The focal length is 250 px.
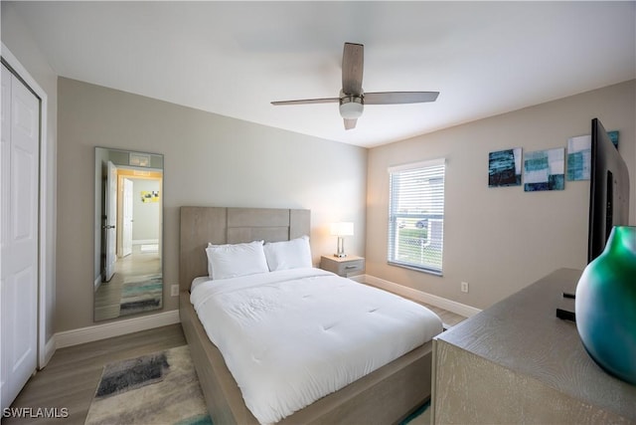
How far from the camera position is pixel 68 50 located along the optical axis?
6.19 feet

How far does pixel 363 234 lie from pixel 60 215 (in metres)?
3.91

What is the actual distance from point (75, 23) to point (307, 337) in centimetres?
249

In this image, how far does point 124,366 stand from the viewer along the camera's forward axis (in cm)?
201

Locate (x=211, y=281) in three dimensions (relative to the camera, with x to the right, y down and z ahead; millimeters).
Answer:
(-1068, 685, 2508)

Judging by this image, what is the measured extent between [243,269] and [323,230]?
167 centimetres

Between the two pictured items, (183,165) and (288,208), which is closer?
(183,165)

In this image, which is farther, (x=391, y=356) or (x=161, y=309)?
(x=161, y=309)

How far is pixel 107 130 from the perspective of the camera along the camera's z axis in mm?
2449

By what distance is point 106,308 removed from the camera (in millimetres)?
2453

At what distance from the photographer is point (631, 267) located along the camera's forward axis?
0.51 m

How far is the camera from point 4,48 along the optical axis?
1.42 meters

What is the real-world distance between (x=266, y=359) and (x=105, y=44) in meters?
2.41

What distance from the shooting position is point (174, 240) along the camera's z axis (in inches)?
110

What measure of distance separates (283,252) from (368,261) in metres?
2.00

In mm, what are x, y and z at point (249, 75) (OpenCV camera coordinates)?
(-592, -1192, 2182)

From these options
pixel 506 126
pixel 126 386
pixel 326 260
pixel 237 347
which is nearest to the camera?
pixel 237 347

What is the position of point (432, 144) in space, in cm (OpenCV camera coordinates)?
(162, -95, 354)

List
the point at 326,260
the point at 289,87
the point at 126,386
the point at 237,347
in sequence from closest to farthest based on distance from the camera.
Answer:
the point at 237,347 → the point at 126,386 → the point at 289,87 → the point at 326,260

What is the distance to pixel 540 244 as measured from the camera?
8.50 ft

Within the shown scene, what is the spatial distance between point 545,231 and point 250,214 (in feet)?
10.7

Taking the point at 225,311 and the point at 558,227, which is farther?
the point at 558,227

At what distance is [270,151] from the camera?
11.4 feet
